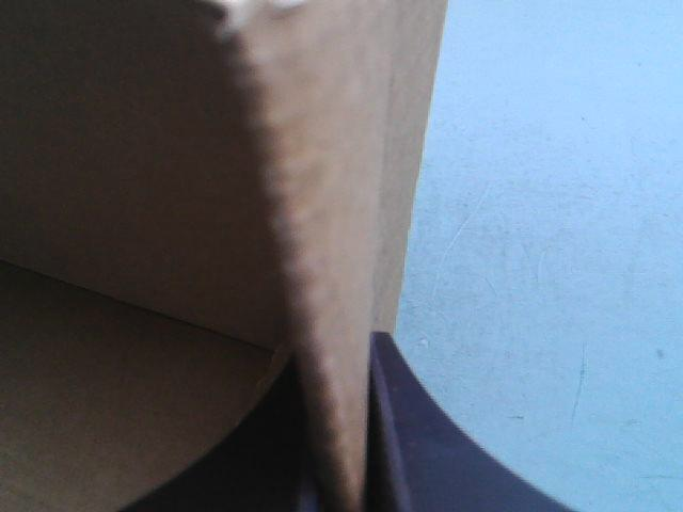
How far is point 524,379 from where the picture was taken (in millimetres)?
230

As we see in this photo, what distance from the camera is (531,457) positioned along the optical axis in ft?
0.684

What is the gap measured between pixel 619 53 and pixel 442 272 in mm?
263

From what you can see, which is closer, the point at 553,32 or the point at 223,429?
the point at 223,429

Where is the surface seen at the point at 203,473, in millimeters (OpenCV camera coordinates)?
(-17, 31, 67)

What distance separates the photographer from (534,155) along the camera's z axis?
1.074 feet

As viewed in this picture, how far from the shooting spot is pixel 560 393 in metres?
0.225

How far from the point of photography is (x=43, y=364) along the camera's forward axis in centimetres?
23.7

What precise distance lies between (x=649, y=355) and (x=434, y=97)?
21.2cm

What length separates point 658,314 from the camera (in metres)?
0.250

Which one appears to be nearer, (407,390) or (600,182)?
(407,390)

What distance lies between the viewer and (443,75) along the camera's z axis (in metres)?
0.388

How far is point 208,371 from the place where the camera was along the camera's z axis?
0.234m

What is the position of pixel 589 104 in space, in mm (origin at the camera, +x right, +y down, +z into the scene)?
(170, -86, 362)

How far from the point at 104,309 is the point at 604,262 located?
25.0cm

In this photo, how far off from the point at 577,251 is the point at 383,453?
234 millimetres

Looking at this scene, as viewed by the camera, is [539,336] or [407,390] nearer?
[407,390]
